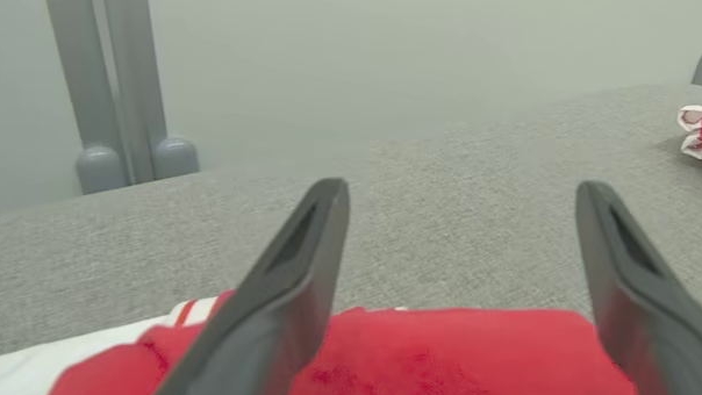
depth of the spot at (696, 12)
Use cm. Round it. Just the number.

88

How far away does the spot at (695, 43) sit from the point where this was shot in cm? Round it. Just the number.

93

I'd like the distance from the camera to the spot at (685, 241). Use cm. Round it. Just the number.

29

